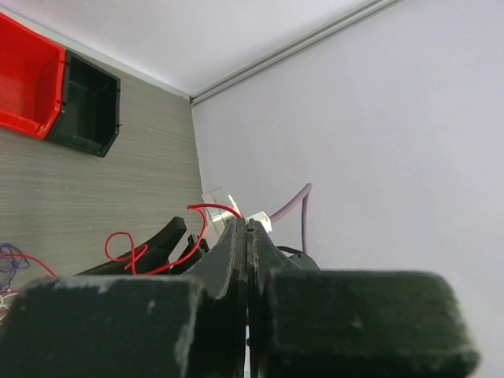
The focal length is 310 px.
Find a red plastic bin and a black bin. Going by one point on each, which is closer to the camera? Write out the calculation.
Red plastic bin: pixel (32, 61), depth ≈ 59.5 cm
Black bin: pixel (87, 125), depth ≈ 67.9 cm
Comparison: 59.5 < 67.9
Closer to the camera: red plastic bin
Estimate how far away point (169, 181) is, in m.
0.856
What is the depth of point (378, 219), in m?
0.742
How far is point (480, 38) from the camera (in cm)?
66.5
